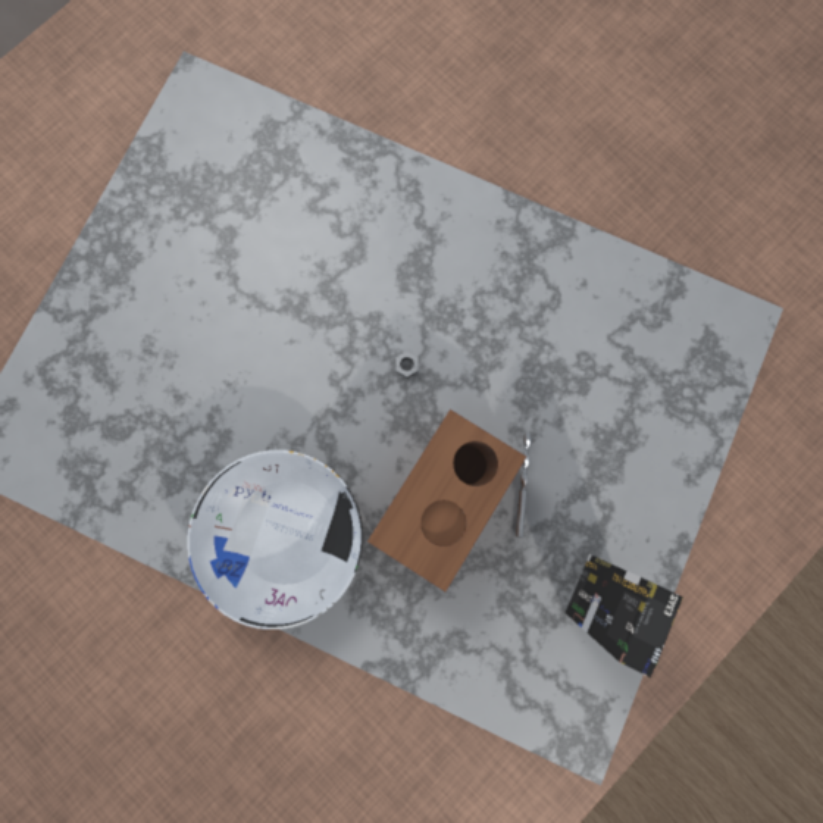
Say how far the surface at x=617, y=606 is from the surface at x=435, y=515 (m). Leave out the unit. 0.11
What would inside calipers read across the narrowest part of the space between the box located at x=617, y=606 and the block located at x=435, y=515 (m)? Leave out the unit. 0.08
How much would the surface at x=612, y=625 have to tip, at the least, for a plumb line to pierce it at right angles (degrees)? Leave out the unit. 90
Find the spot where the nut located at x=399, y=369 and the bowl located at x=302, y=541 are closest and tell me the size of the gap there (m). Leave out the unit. 0.08
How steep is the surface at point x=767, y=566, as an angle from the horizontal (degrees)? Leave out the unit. 0
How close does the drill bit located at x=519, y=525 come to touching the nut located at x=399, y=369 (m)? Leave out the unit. 0.09
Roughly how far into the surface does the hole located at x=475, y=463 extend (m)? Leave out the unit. 0.05
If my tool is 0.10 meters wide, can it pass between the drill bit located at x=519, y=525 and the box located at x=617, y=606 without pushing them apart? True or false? False.
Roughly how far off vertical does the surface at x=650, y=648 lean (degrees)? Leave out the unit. 90
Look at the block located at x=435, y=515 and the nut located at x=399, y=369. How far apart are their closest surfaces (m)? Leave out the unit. 0.04
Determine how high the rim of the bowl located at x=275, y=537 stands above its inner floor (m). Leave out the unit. 0.03
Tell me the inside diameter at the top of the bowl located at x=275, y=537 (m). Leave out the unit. 0.11
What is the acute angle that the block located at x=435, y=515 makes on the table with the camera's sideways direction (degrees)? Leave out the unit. 58
